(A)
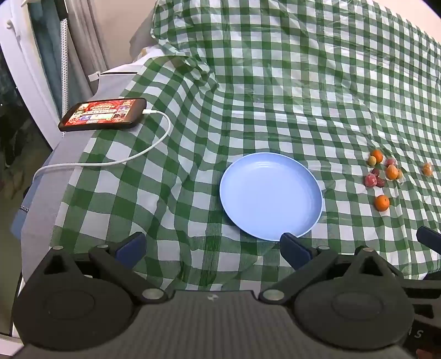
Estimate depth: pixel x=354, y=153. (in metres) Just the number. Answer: 0.446
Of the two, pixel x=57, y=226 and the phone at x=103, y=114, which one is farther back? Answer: phone at x=103, y=114
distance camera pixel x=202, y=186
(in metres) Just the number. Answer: 0.390
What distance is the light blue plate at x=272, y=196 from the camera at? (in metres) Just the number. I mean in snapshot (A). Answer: 0.383
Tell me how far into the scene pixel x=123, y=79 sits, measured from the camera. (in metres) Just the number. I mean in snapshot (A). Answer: 0.368
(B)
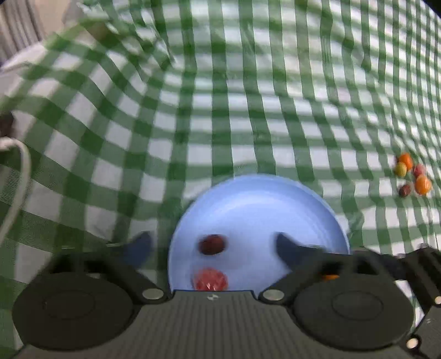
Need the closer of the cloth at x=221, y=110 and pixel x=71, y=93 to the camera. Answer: pixel x=71, y=93
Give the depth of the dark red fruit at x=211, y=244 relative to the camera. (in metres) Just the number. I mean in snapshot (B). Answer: 0.196
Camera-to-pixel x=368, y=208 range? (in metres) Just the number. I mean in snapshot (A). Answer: 0.350
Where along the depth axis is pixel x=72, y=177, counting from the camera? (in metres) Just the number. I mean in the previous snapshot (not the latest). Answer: 0.221
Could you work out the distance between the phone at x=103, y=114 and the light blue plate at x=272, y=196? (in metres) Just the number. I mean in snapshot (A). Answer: 0.337
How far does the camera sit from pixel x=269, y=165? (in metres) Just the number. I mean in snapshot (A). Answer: 0.422
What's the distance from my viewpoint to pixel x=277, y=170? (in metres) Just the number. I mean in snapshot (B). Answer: 0.271
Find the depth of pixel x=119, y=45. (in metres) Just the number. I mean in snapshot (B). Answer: 0.236
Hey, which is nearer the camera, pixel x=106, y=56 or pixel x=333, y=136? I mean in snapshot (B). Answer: pixel x=106, y=56
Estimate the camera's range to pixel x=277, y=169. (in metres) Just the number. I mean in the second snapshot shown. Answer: 0.272
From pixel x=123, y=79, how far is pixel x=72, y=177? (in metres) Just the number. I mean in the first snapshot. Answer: 0.261
